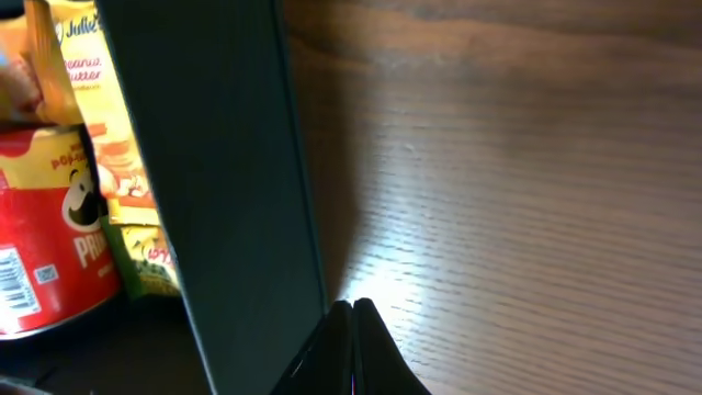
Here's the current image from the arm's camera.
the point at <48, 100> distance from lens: 6.9 in
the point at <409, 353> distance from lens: 7.2 in
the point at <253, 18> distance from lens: 4.9 in
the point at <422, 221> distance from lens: 6.2 in
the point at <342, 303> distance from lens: 3.5 in
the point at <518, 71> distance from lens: 5.0 in
